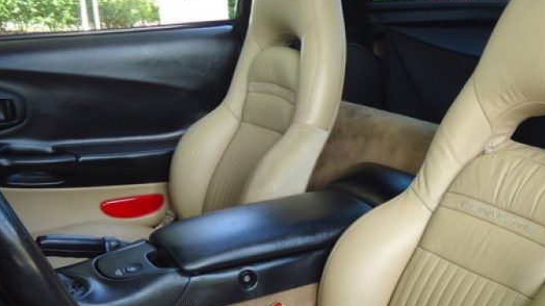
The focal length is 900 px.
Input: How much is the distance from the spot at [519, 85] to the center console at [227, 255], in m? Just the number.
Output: 0.49
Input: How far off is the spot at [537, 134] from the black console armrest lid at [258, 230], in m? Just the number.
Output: 0.49
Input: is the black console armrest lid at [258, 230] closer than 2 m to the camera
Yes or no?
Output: yes
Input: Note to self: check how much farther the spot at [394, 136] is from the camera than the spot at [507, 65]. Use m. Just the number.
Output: 0.42
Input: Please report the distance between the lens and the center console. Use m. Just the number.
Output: 1.35
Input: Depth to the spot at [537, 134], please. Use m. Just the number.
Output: 1.50
